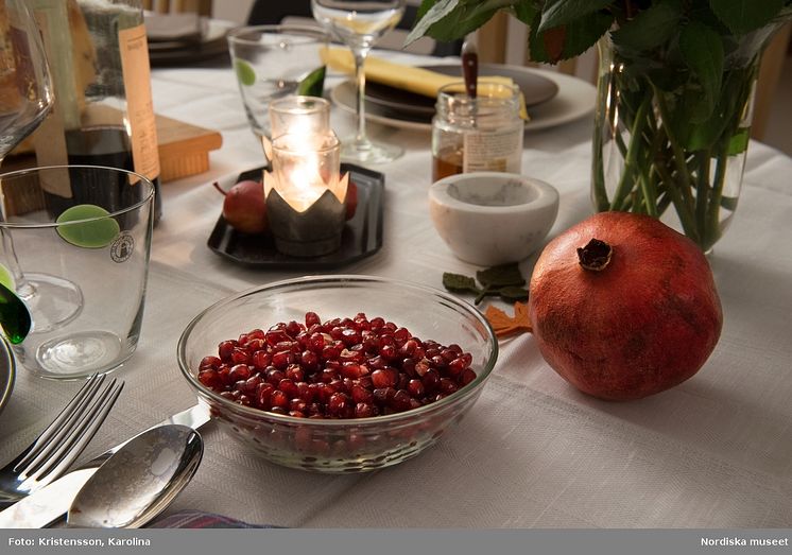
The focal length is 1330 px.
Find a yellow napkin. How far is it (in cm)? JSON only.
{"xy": [402, 75], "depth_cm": 125.6}
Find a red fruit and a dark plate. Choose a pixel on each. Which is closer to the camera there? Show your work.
Red fruit: at (624, 306), depth ≈ 77.9 cm
Dark plate: at (427, 104), depth ≈ 124.9 cm
Depths: 77.9 < 124.9
Closer: red fruit
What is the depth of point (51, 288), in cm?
82.7
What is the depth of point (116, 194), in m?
0.86
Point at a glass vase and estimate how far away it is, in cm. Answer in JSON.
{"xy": [674, 136], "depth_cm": 88.5}
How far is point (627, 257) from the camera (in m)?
0.79
